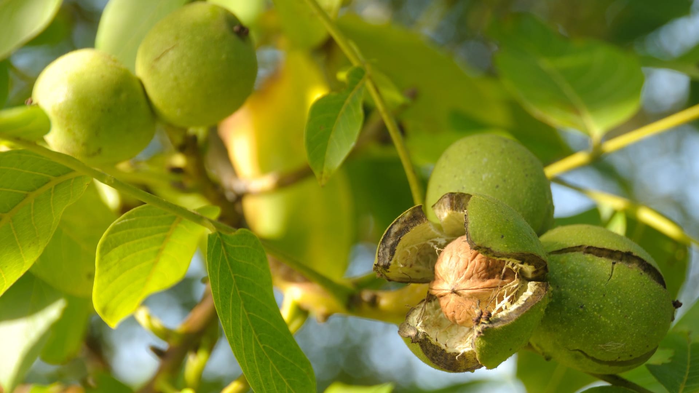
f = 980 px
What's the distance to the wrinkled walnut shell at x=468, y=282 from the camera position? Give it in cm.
34.8
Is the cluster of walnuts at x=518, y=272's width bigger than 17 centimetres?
No
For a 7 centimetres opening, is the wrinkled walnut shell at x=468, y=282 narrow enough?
Yes
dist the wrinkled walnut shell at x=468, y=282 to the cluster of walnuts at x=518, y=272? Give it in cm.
1.9
